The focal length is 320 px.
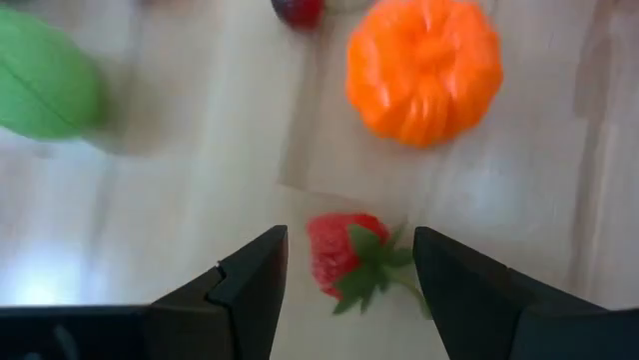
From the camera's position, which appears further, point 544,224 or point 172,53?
point 172,53

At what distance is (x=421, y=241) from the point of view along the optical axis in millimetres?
100

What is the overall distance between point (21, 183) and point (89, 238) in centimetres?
5.6

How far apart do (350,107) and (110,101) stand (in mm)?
128

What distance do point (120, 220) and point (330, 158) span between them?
11.2 centimetres

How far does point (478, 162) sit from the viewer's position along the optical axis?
12.8 centimetres

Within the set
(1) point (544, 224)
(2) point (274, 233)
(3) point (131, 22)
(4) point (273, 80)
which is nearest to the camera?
(2) point (274, 233)

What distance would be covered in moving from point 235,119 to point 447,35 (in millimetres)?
97

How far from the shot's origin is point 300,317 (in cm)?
13.9

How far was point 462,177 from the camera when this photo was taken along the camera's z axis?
0.422 ft

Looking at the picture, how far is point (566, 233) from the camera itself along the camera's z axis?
11.9 cm

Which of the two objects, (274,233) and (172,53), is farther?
(172,53)

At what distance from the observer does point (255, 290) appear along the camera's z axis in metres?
0.07

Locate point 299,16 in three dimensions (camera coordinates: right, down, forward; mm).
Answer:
(-10, -69, 133)

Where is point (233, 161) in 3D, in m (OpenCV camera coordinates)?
(-0.041, -0.010, 0.151)

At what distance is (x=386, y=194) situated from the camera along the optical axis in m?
0.13

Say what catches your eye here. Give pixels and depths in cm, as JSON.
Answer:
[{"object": "strawberry", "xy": [343, 257], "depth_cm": 10.8}]

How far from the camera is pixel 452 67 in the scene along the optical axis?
0.10m
